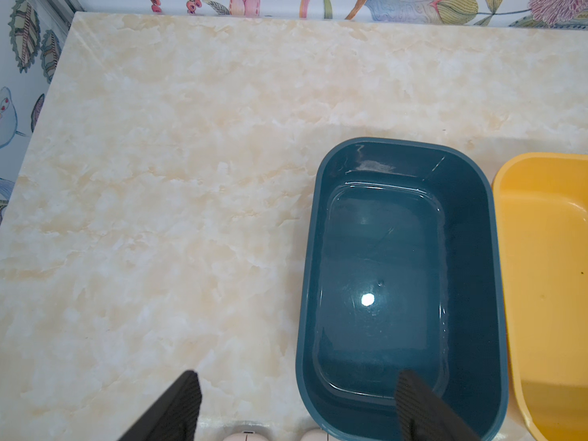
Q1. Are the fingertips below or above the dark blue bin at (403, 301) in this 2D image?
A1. Below.

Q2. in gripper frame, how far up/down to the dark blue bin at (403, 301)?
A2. Down: 9.8 centimeters.

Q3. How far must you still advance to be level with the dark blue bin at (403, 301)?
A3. About 16.1 centimeters.

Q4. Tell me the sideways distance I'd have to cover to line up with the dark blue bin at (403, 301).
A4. Right: 10.9 centimeters.

